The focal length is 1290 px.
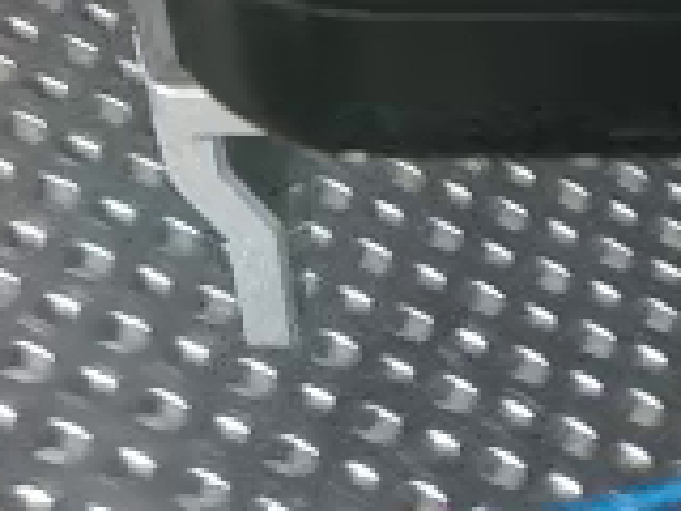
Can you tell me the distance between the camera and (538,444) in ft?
0.912

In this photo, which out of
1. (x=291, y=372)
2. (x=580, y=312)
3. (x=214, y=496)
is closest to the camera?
(x=214, y=496)

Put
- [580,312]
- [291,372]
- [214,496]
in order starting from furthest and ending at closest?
1. [580,312]
2. [291,372]
3. [214,496]

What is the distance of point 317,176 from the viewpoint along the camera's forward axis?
0.310 m

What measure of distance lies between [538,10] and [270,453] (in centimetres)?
19.3

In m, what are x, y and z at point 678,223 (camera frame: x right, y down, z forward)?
(0.087, -0.008, 0.328)

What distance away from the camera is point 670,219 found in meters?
0.328

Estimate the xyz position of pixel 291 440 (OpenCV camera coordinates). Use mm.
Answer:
(-10, 38, 266)

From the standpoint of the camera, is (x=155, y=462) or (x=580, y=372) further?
(x=580, y=372)

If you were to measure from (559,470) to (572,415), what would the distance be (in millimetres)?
15

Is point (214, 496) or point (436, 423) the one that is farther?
point (436, 423)

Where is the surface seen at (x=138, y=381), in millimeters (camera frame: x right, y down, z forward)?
(-41, 26, 267)

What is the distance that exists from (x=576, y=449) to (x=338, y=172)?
87mm

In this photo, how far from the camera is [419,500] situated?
0.264 meters

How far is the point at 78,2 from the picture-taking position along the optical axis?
0.328 metres

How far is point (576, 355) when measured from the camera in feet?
0.969

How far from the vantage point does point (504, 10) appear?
0.267 ft

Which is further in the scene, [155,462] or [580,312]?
[580,312]

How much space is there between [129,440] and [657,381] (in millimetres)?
121

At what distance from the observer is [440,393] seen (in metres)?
0.281

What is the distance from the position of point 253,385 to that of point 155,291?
1.17 inches

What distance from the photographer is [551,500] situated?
0.887 ft

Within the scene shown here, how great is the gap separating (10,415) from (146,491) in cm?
3.0
